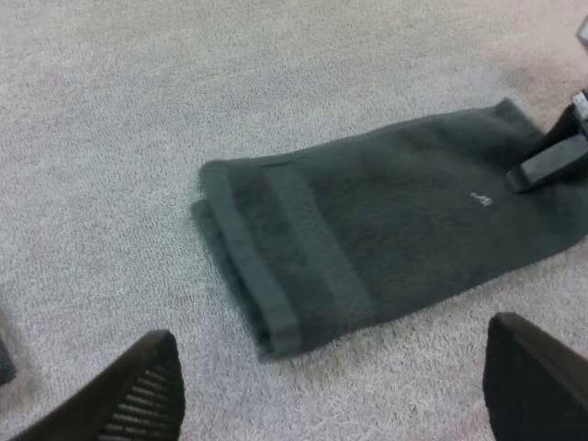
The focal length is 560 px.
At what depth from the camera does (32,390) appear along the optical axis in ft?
0.827

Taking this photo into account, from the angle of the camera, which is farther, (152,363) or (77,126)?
(77,126)

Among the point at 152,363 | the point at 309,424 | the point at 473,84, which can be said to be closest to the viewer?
the point at 152,363

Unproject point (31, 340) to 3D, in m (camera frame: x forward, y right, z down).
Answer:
(0.262, -0.128, 0.051)

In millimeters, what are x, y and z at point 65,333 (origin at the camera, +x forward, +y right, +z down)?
(267, -114, 48)

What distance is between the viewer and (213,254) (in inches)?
11.75

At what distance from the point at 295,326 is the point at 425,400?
7.5 centimetres

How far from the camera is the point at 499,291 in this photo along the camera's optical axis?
1.048 ft

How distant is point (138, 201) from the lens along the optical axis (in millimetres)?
306

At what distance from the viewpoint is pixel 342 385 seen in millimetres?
278

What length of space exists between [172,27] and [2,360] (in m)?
0.230

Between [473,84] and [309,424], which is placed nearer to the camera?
[309,424]

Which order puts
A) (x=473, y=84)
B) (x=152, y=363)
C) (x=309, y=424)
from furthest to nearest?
(x=473, y=84) → (x=309, y=424) → (x=152, y=363)

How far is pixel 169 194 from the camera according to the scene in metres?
0.312

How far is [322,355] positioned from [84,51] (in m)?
0.234

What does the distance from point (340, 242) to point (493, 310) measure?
0.306ft

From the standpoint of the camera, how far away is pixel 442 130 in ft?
1.195

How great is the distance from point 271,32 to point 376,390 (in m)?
0.245

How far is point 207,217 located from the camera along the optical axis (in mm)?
308

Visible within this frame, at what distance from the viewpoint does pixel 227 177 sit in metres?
0.323

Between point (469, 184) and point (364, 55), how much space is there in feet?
0.386

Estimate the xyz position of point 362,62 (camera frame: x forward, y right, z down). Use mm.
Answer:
(386, 39, -116)

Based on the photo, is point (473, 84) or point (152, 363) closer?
point (152, 363)
